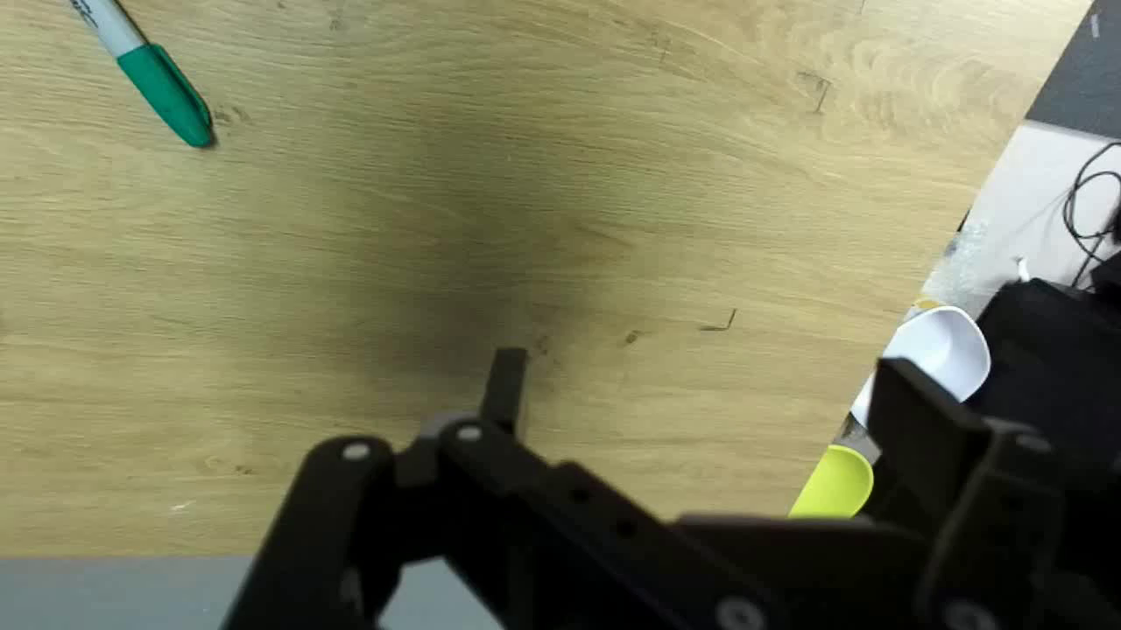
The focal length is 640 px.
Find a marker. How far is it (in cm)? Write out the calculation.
Location: (142, 58)
Edges: (130, 79), (164, 51)
Size in the image = sqrt((164 - 130)**2 + (79 - 51)**2) = 44 px
Actual size ~ 2.2 cm
Depth = focal length * actual size / size in the image = 640 * 2.2 / 44 = 32.0 cm
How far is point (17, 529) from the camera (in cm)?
44.3
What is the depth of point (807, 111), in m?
0.433
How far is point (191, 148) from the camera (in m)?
0.355
